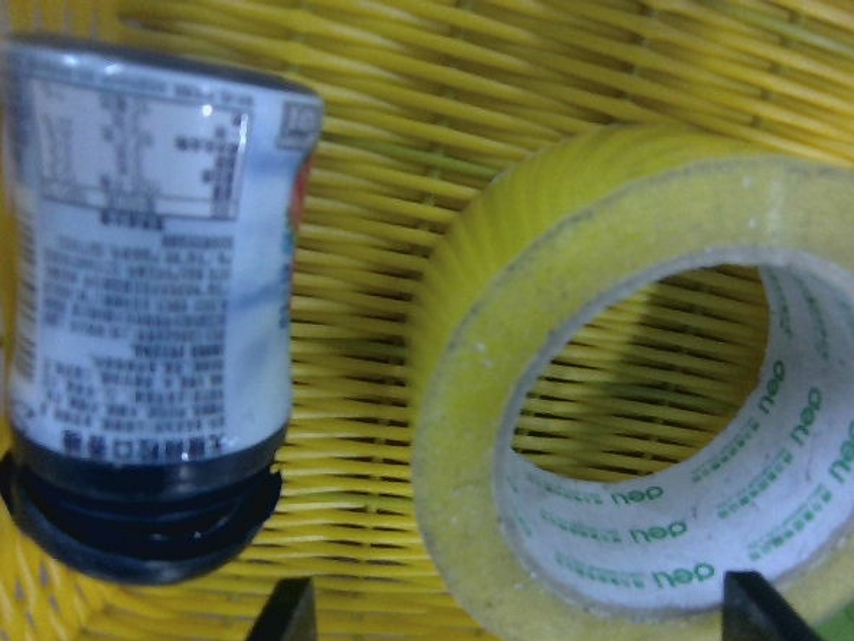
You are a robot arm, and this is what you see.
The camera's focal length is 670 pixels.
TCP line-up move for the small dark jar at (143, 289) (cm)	5.9 left, then 7.3 up
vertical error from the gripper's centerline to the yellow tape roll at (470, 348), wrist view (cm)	6.3 up
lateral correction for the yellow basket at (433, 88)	left
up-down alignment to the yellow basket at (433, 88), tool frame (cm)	11.4 up
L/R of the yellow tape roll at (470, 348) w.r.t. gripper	left
